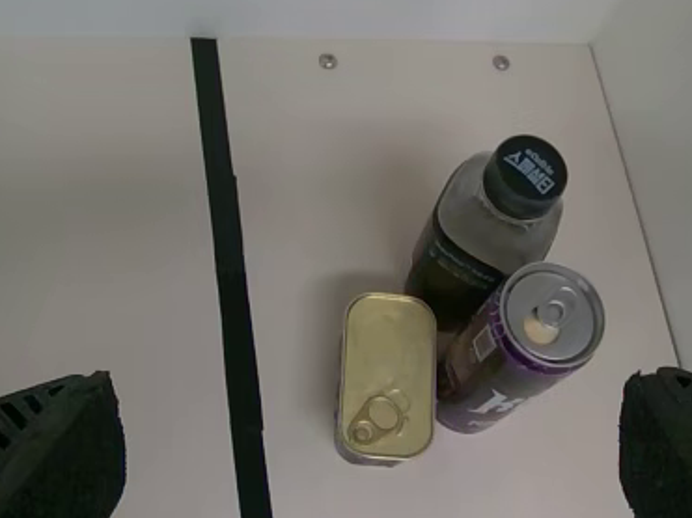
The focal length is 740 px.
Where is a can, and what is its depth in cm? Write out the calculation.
Position in the image: (538, 330)
Endpoints: (483, 304), (540, 390)
Span in pixels = sqrt((540 - 483)**2 + (390 - 304)**2) = 103 px
True span ~ 5.1 cm
Distance from the camera = focal length * true span / span in pixels = 740 * 5.1 / 103 = 36.6 cm
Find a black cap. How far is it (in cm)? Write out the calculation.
Position in the image: (525, 176)
Endpoints: (502, 211), (547, 143)
Span in pixels = sqrt((547 - 502)**2 + (211 - 143)**2) = 82 px
True span ~ 4.2 cm
Distance from the camera = focal length * true span / span in pixels = 740 * 4.2 / 82 = 37.9 cm
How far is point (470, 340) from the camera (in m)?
0.39
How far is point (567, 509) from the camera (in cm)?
48.4
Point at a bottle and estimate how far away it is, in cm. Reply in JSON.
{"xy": [495, 218], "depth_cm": 37.9}
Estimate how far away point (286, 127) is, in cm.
52.5
